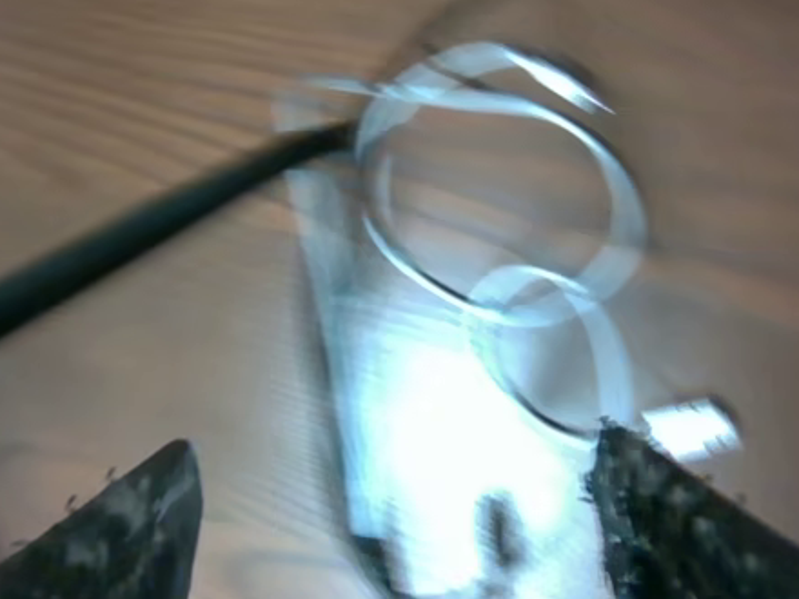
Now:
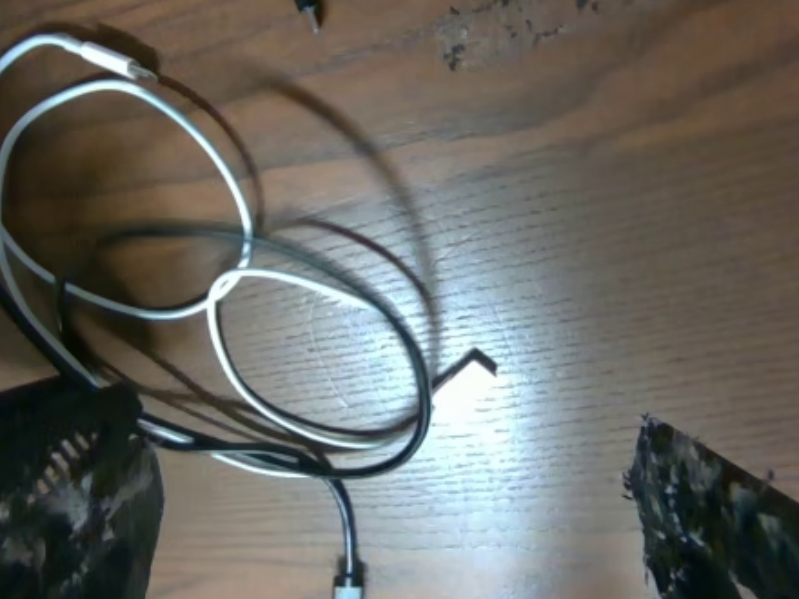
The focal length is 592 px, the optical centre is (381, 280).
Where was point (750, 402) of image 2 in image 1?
out of view
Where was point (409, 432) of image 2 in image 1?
hidden
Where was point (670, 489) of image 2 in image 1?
on the gripper
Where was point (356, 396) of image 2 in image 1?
hidden
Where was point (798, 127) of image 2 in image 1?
out of view
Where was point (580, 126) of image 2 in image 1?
out of view
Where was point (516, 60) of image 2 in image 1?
out of view
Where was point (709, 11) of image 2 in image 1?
out of view
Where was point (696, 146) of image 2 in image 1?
out of view
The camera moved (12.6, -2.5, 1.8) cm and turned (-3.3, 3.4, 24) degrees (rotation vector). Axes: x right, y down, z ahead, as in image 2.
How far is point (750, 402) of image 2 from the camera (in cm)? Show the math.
In image 1: out of view, so can't triangulate
Estimated depth ≈ 21.4 cm
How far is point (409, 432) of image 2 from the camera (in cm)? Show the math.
In image 1: hidden, so can't triangulate
Estimated depth ≈ 24.7 cm
